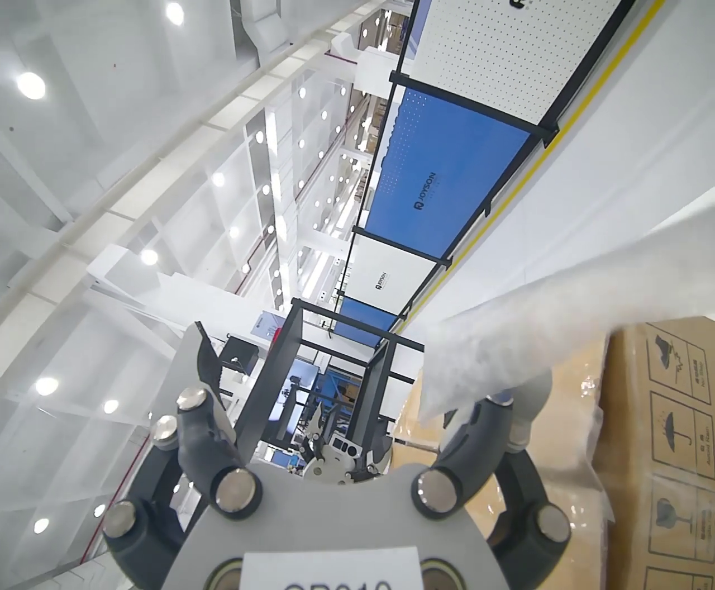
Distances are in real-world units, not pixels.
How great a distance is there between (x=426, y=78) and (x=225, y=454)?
2389mm

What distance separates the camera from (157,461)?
3.01 inches

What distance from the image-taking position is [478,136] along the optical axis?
1977 millimetres

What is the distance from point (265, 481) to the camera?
62 mm

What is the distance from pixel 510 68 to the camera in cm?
157.8

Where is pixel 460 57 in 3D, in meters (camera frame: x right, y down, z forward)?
(0.715, -1.547, 1.620)

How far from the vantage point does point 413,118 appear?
201.3 centimetres

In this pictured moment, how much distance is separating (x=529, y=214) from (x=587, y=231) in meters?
0.637

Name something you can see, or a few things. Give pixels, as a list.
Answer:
- blurred white strip (535, 329)

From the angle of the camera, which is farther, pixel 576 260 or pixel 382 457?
pixel 576 260

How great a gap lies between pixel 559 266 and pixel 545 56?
1322mm

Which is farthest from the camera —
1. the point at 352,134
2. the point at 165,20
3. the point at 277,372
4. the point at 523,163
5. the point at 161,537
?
the point at 352,134

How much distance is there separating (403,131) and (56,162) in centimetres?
320.9

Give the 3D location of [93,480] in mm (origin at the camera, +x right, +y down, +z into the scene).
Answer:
(-3108, 2201, 3102)

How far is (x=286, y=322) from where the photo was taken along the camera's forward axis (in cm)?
83.6

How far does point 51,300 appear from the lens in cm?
225.6

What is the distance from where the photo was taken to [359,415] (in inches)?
38.47

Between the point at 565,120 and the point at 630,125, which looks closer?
the point at 630,125
